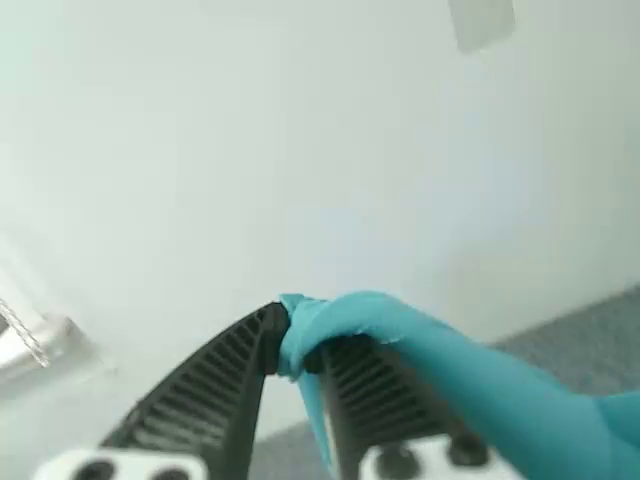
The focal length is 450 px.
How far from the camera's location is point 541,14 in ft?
1.458

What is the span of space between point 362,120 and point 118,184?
259 millimetres

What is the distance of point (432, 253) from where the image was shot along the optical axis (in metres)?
0.530

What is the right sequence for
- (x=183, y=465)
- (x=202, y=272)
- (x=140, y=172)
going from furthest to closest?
(x=202, y=272) → (x=140, y=172) → (x=183, y=465)

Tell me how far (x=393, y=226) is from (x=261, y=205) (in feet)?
0.495

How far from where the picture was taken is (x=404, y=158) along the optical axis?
0.485 m

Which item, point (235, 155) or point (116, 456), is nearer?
point (116, 456)

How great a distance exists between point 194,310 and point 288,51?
304 mm

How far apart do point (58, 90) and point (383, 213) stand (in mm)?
347

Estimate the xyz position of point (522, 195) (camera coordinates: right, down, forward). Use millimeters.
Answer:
(230, -52, 512)

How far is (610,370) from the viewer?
0.473 meters

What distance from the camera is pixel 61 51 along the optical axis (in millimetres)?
416

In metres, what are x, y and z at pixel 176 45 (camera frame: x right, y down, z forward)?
(-0.132, -0.182, 0.422)

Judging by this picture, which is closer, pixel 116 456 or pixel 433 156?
pixel 116 456

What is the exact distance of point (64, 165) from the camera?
0.454m

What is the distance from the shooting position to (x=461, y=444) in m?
0.076

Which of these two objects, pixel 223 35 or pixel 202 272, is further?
pixel 202 272

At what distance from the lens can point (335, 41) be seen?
1.422ft

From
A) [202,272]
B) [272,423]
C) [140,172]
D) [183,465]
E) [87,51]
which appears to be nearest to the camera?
[183,465]

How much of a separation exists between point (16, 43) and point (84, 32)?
6.3 cm

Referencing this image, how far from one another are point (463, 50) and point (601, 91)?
0.525 feet

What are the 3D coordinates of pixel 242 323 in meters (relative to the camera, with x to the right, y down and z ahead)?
(-0.020, 0.022, 0.119)

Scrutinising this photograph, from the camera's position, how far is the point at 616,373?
46.7cm
